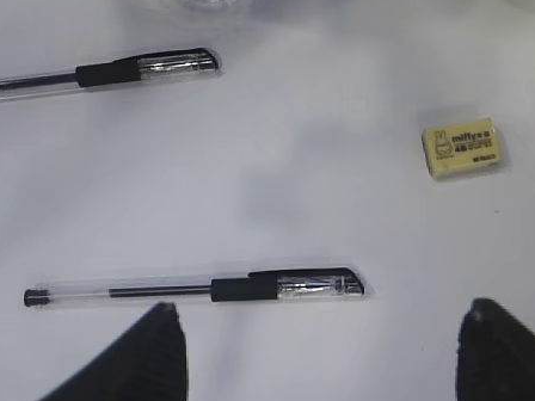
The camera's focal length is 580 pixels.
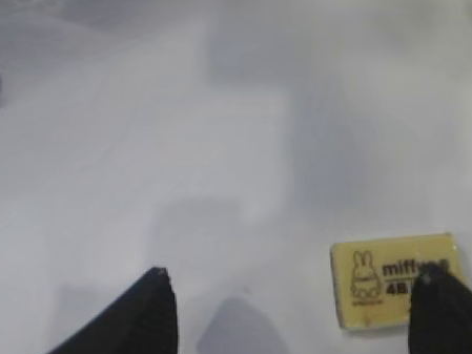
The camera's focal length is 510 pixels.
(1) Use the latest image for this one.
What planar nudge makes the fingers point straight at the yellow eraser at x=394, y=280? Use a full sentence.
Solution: Depth aside, aligning with the yellow eraser at x=394, y=280 needs a move of 2.6 cm to the right and 0.6 cm down.
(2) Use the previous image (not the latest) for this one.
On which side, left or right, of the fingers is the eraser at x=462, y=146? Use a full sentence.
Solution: Measured against the claw, the eraser at x=462, y=146 lies right.
